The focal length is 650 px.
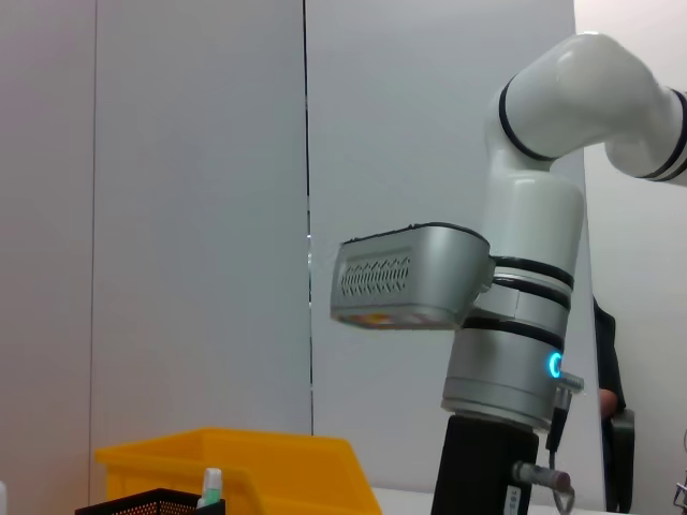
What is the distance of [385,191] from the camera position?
97.1 cm

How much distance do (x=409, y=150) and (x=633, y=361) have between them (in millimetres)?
1773

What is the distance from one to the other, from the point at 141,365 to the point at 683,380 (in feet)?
7.033

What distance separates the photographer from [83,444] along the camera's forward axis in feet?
2.079

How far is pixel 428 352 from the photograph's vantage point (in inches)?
36.22

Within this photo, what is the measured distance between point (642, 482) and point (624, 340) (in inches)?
19.22

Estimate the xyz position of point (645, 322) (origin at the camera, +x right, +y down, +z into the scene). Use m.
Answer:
(1.104, 0.222, 2.356)

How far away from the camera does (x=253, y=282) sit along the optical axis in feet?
2.924

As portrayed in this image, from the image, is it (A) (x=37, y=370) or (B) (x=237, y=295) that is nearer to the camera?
(A) (x=37, y=370)

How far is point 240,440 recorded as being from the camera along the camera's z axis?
0.668 metres

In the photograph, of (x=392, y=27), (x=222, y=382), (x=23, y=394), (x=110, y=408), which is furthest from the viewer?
(x=392, y=27)

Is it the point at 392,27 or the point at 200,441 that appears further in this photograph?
the point at 392,27

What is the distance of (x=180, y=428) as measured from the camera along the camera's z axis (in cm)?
74.8

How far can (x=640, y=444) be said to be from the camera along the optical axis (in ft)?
7.566

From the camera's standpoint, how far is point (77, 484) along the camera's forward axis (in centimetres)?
62.5

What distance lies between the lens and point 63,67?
25.62 inches

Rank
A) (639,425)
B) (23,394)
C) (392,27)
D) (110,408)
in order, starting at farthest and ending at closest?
(639,425)
(392,27)
(110,408)
(23,394)

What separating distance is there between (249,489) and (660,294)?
221.4 centimetres

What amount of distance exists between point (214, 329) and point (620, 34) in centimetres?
222.9

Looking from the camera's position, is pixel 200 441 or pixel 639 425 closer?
pixel 200 441

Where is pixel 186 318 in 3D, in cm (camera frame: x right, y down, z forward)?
(-17.7, 6.8, 77.0)

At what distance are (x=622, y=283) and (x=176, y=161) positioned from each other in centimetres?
204.7

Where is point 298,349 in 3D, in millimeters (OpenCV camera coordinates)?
(-56, 133, 973)
